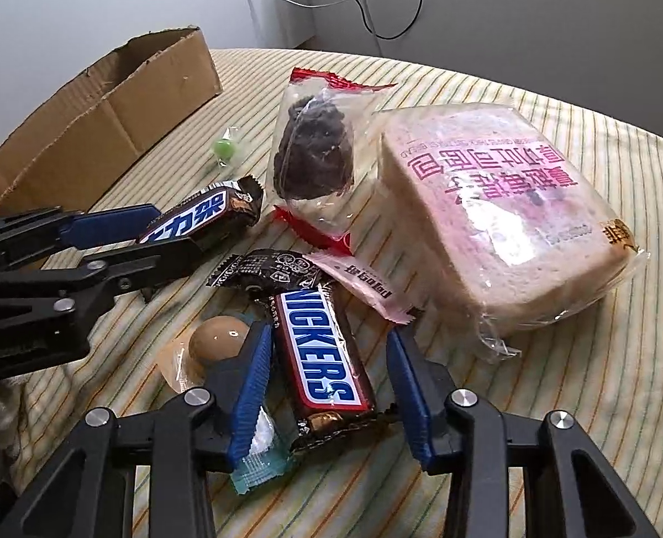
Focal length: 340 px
Query: Which lies at the greater depth: the small dark sachet located at x=269, y=274 or the point at x=590, y=131?
Result: point at x=590, y=131
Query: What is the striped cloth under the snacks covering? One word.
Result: Table
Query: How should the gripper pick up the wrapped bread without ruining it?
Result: Grip it gently with low force, since the bread is soft and squashes easily.
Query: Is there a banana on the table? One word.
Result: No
Query: What's the depth of the point at x=451, y=144 in this frame, in inches? No need to be exact. Number only.
Result: 5
Query: What's the range from the camera to the brown round sweet located at x=219, y=337, in inches? No need to be exact. Number only.
Result: 5
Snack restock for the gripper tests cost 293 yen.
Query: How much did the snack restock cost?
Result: The snack restock cost 293 yen.
Query: Given the teal wrapper located at x=261, y=456 and the pink sachet located at x=368, y=285, return the one closer to the camera.
Result: teal wrapper
